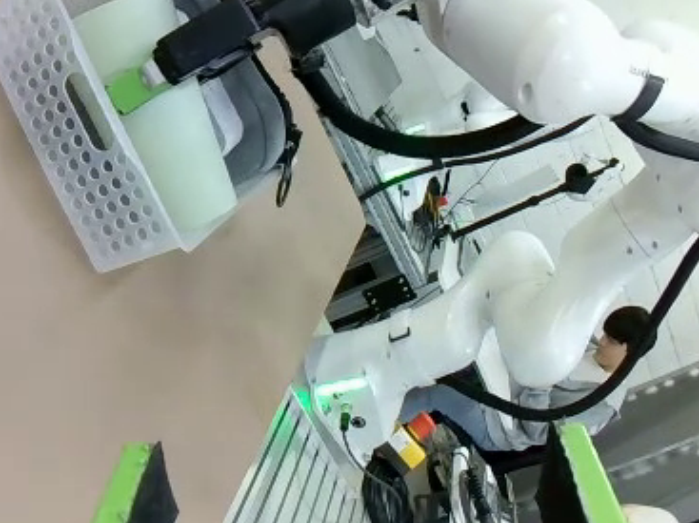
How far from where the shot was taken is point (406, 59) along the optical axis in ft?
9.840

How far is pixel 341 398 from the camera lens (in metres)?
0.982

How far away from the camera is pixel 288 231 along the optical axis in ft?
2.583

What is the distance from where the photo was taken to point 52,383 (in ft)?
1.199

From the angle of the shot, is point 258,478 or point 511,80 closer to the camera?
point 511,80

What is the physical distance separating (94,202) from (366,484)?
76.9 cm

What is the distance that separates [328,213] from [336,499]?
0.402 meters

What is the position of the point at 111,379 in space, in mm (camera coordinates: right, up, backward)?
(-150, -76, -417)

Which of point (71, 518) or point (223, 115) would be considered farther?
point (223, 115)

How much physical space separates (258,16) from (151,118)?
0.095 meters

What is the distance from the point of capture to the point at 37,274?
0.384m

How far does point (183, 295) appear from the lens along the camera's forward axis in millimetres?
535

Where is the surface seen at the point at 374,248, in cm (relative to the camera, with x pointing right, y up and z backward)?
(7.8, 4.1, -215.1)

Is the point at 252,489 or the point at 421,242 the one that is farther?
the point at 421,242

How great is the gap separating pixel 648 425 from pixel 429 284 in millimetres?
2052

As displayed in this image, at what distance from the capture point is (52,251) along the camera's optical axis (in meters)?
0.405

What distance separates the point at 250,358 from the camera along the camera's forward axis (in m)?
0.592
